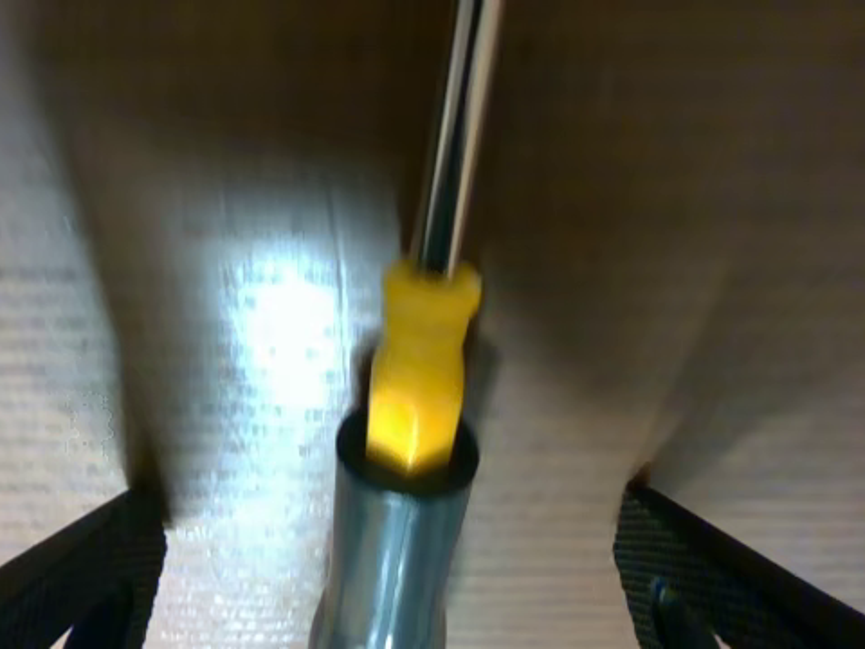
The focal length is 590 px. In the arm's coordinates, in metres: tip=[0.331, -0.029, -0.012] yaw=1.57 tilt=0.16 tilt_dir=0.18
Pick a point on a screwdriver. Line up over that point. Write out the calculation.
Screwdriver: pixel (404, 442)
Where the gripper would land: (384, 536)
Gap right in the image ≈ 0.002 m
Gap up in the image ≈ 0.032 m
Image right, in the arm's axes = (cos(yaw), sin(yaw)) = (cos(1.57), sin(1.57)) = (0.001, 1.000)
Image up, in the arm's axes = (-sin(yaw), cos(yaw)) = (-1.000, 0.001)
Move = gap right × image right + gap up × image up = 0.002 × (0.001, 1.000) + 0.032 × (-1.000, 0.001) = (-0.032, 0.002) m
Target = tip + move = (0.331, -0.029) + (-0.032, 0.002) = (0.299, -0.027) m
Length of the move = √((-0.032)² + 0.002²) = 0.032 m
Lined up before moving (within 0.02 m)? 0.032 ≥ 0.02, so no
